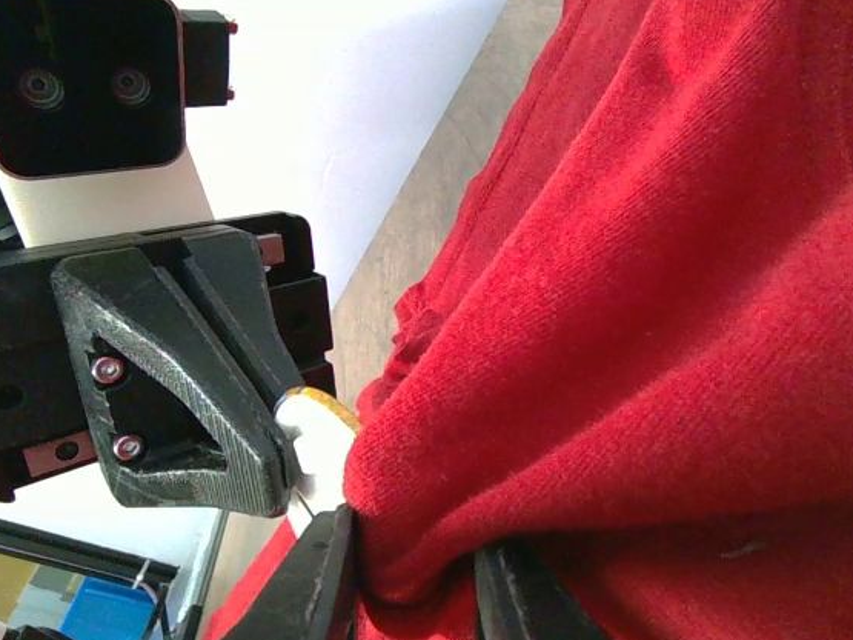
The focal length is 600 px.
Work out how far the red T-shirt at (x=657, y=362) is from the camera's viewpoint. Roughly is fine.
0.08 meters
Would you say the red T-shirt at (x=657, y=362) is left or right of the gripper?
right
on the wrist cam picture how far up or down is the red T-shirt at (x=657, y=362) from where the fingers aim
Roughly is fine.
up: 0.03 meters
